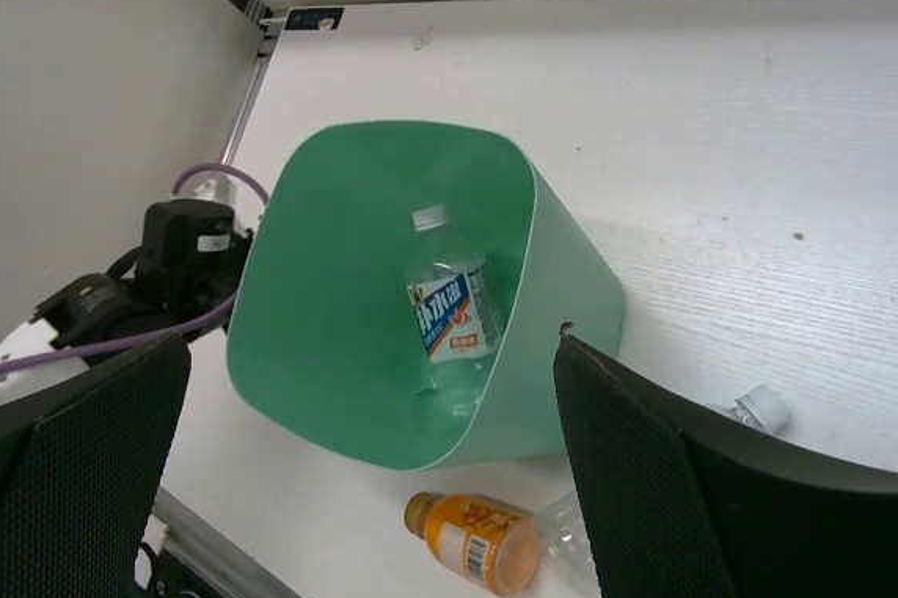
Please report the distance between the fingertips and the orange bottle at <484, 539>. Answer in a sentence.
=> The gap between the jaw tips and the orange bottle at <484, 539> is about 39.7 centimeters.
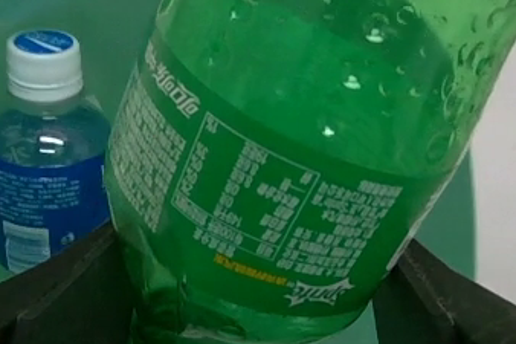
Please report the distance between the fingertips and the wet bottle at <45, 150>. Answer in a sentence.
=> The gap between the jaw tips and the wet bottle at <45, 150> is about 15.3 centimeters.
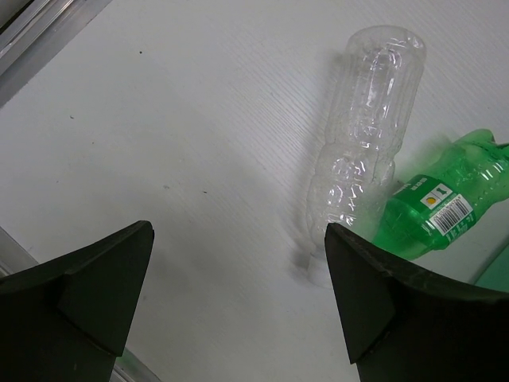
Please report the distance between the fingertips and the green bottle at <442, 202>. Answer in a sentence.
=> The gap between the jaw tips and the green bottle at <442, 202> is about 17.9 centimeters.
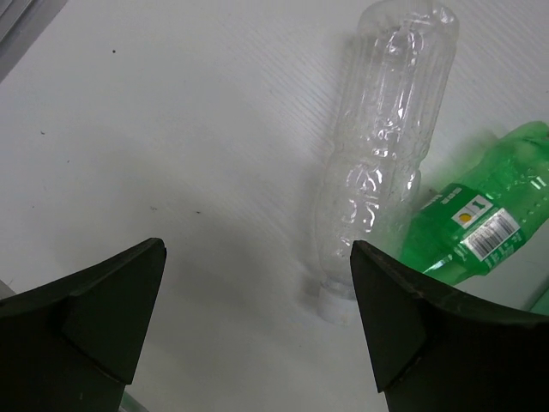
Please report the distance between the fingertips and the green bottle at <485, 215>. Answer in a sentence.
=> The gap between the jaw tips and the green bottle at <485, 215> is about 15.0 centimeters.
